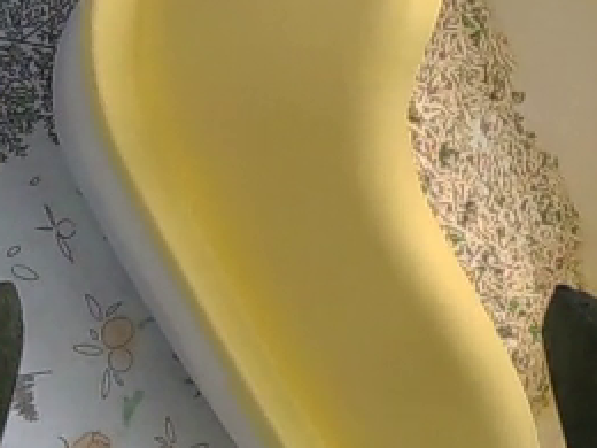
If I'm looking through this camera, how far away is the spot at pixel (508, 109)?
about 46.5 centimetres

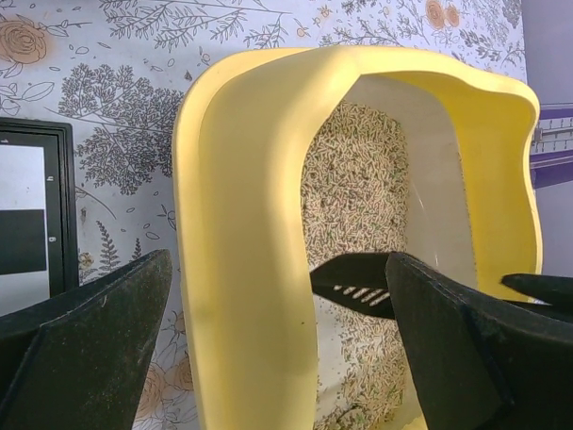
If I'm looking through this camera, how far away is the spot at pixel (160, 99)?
about 27.1 centimetres

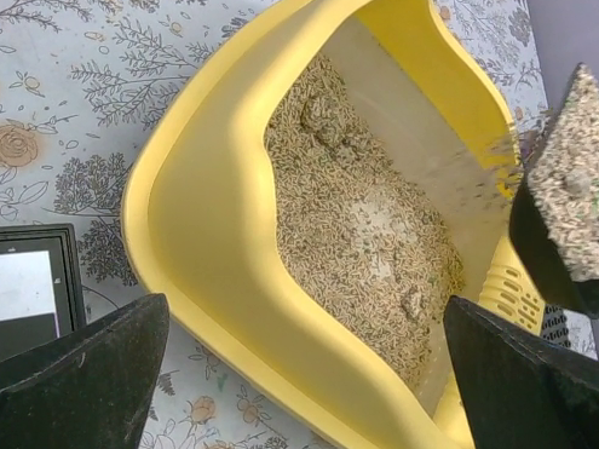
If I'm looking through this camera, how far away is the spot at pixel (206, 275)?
about 23.9 centimetres

